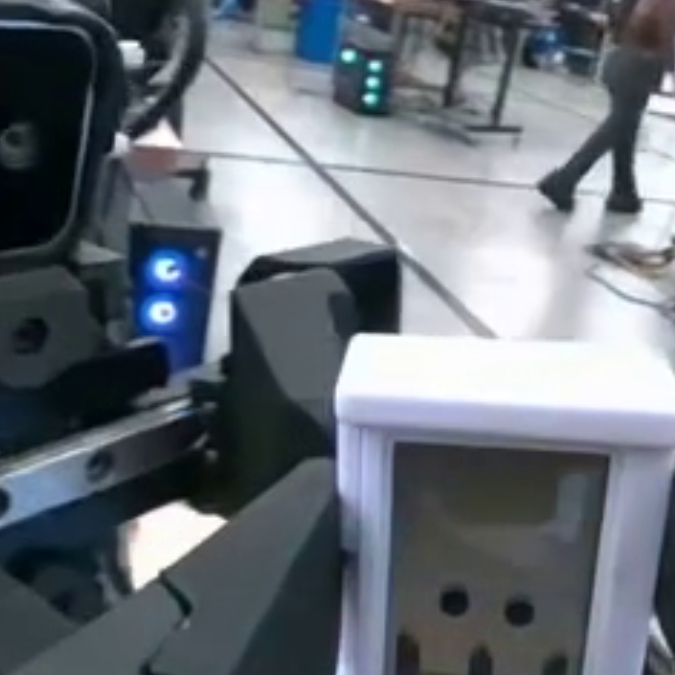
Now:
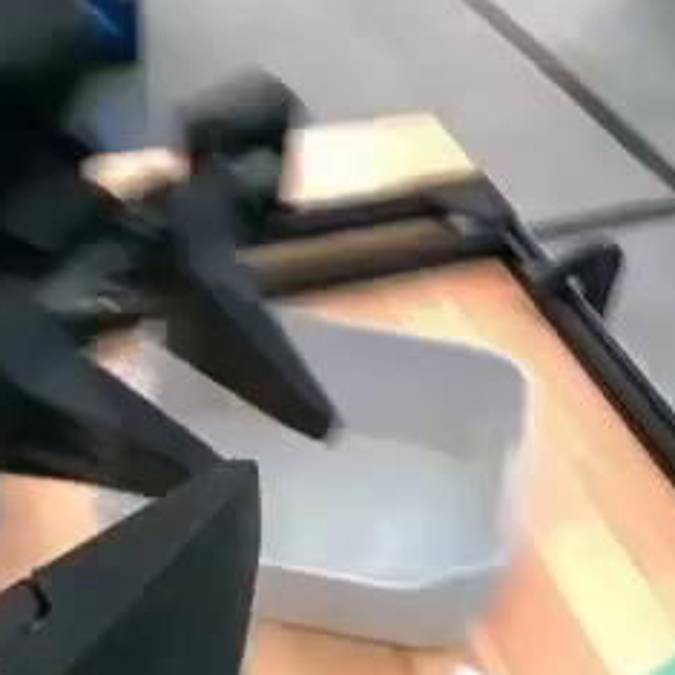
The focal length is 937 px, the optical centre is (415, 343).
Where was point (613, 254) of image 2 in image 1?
out of view
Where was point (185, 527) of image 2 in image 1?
on the gripper
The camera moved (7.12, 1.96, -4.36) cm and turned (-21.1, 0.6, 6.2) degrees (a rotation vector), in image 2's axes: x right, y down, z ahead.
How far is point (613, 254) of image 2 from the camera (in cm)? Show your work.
In image 1: out of view, so can't triangulate
Depth ≈ 64.6 cm
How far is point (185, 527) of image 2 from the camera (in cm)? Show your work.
In image 1: it moves with the camera, so can't triangulate
Depth ≈ 8.5 cm
